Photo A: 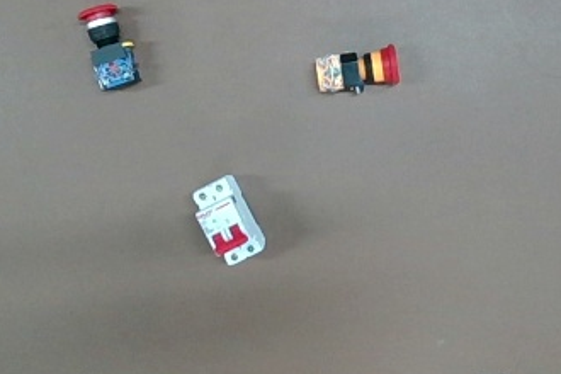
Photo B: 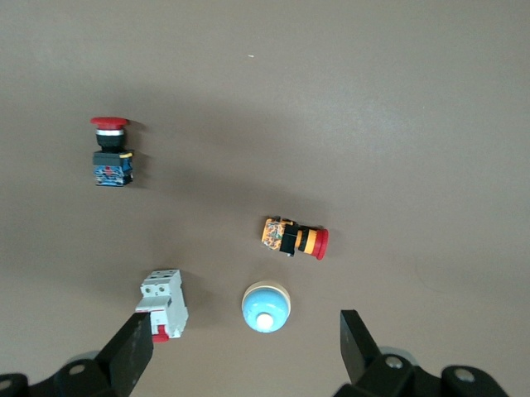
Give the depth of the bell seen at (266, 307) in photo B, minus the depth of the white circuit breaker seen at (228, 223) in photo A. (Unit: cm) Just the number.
-19.6
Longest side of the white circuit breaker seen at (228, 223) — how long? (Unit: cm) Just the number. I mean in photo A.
7.4
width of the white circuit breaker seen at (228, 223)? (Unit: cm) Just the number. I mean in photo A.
4.5
